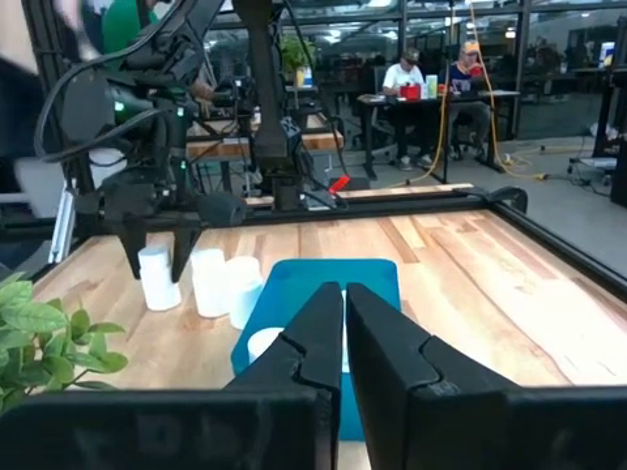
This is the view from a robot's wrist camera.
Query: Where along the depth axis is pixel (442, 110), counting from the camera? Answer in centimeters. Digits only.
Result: 380.5
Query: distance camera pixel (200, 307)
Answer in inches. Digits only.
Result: 19.2
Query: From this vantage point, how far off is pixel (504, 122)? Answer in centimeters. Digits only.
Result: 470.3
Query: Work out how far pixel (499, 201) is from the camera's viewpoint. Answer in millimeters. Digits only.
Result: 765
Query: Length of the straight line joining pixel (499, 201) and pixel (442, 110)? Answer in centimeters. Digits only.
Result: 332.4
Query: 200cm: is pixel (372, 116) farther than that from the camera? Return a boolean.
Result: True
